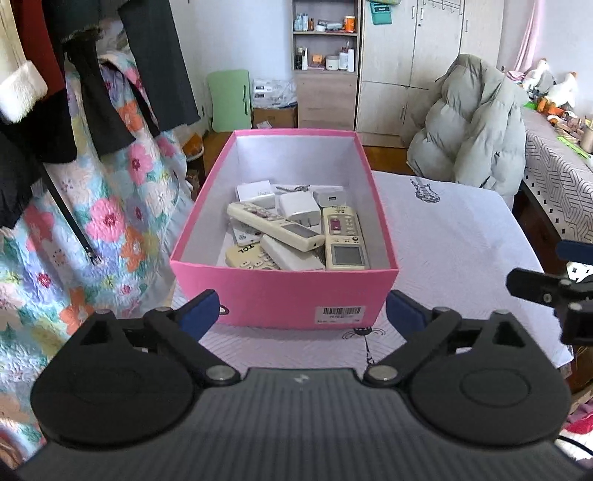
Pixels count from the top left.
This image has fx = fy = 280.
What's the camera's distance to pixel 487,331? Use cm. Just the number. -> 6.9
What's the camera's distance to pixel 402,452? Use cm. Just the number. -> 3.4
What's the camera's distance to pixel 132,328? Use cm. Just the number. -> 8.0
What's the camera's distance to pixel 250,210? Use cm. Just the number. -> 38.4
What's the camera's distance to pixel 332,179? Use cm. Just the number. -> 48.9
What's the camera's distance to pixel 109,162? Use cm. Just the number. -> 79.5
